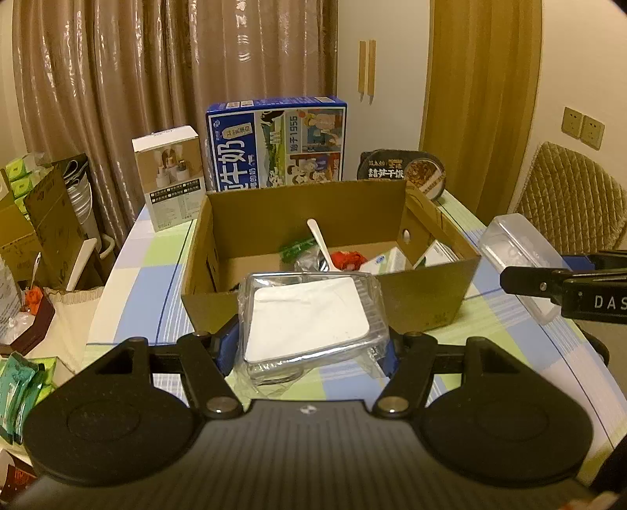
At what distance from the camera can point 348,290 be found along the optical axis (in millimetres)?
141

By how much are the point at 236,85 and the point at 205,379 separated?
57.65 inches

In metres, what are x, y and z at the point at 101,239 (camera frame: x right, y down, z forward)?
(-1.190, -0.070, 1.289)

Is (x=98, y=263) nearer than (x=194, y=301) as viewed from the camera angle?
No

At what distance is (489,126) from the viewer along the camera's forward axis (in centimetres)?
73.2

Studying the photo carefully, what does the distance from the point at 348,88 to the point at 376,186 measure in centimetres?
93.3

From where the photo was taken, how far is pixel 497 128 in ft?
2.424

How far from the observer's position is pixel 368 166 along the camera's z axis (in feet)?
1.988

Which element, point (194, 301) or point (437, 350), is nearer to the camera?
point (437, 350)

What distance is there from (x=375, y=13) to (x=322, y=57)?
48.1cm

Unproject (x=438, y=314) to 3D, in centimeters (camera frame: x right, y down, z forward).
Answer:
(16.1, 8.3, 35.2)

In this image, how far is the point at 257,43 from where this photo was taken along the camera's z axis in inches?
43.27

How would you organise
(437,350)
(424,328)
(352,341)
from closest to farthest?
(437,350) → (352,341) → (424,328)

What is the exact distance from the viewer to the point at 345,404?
6.0 centimetres

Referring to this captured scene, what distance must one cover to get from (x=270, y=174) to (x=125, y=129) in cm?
112.8

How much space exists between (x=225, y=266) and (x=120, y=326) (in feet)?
0.667

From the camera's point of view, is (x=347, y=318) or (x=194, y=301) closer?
(x=347, y=318)

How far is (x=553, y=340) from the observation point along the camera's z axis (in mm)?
343

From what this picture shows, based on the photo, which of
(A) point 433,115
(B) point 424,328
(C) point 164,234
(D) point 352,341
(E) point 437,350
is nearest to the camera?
(E) point 437,350

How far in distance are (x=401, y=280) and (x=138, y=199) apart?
5.022 feet

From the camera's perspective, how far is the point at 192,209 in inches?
22.32

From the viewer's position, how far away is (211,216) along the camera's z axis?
404 millimetres

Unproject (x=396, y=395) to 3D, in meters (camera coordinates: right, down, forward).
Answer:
(0.020, 0.036, 0.064)
